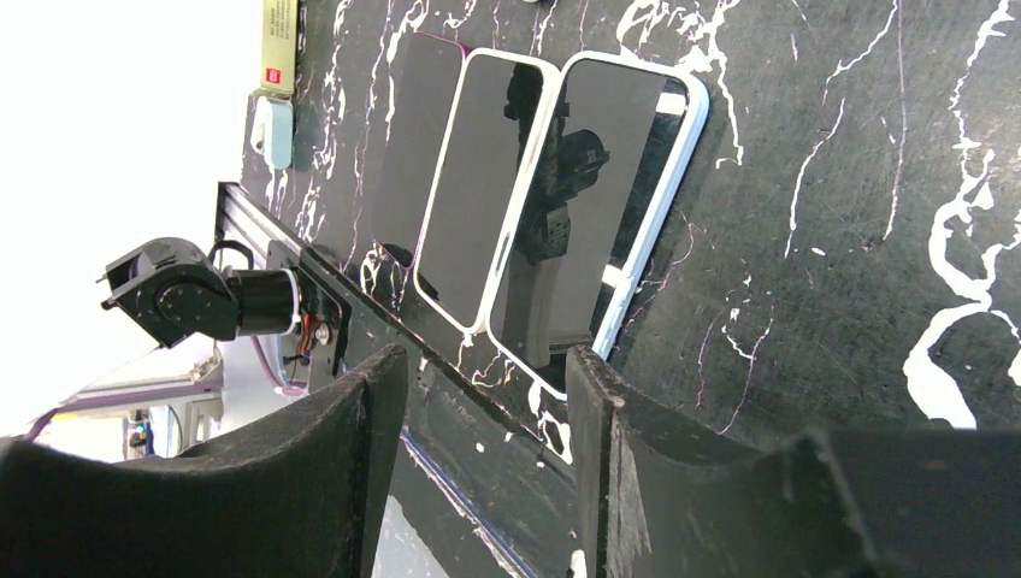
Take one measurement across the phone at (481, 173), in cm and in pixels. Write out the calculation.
Actual size: about 15.0 cm
Edge pixels: (440, 312), (517, 56)
Size in the image = sqrt((517 - 440)^2 + (312 - 56)^2) = 267 px
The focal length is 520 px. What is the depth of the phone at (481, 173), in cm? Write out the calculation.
Distance from the camera = focal length * actual size / size in the image = 520 * 15.0 / 267 = 29.2 cm
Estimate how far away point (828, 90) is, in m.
0.172
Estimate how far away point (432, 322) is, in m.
0.348
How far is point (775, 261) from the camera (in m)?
0.185
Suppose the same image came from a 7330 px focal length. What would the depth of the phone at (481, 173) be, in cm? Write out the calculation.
Distance from the camera = focal length * actual size / size in the image = 7330 * 15.0 / 267 = 411.8 cm
